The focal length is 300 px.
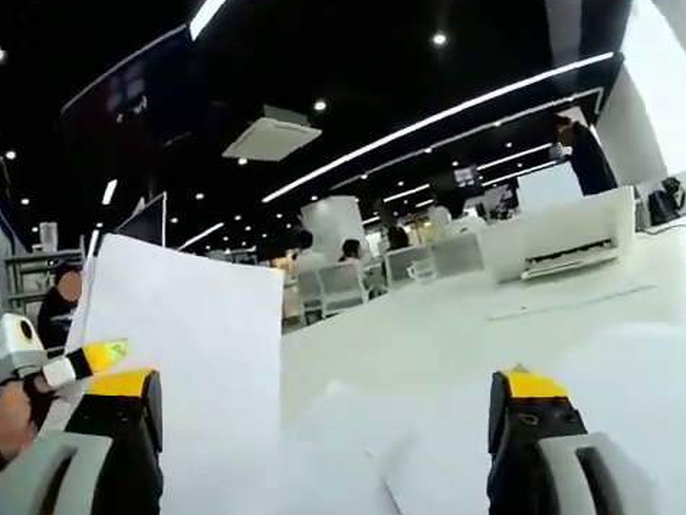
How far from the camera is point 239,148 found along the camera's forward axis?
328.4 cm

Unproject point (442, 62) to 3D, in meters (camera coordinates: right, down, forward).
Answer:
(1.218, -2.272, 2.909)

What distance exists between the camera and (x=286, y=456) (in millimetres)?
191

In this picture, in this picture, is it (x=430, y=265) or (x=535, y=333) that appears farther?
(x=430, y=265)

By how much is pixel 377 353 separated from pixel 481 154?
5.953m

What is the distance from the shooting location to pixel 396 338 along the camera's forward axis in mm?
476

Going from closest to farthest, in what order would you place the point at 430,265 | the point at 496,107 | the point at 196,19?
the point at 430,265 < the point at 196,19 < the point at 496,107

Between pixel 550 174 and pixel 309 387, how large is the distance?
0.955 metres

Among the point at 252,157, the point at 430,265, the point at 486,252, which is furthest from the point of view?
the point at 252,157

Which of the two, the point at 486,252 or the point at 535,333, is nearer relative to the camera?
the point at 535,333

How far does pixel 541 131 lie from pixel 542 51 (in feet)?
8.787

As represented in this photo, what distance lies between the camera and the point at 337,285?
309.5 cm

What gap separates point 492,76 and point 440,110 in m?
0.944

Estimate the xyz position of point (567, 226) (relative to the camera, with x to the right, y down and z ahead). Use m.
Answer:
(0.533, -0.063, 0.572)

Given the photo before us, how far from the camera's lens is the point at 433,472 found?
5.64 inches

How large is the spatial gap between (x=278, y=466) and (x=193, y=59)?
0.835 meters

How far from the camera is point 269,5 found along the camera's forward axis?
5.656 feet

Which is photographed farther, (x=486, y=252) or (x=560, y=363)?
(x=486, y=252)

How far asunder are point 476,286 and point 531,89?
475.3cm

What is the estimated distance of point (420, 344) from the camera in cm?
41.2

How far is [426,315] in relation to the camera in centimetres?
57.8

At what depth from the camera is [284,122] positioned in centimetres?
300.8

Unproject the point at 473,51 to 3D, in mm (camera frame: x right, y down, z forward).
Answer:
(1587, -2370, 2701)
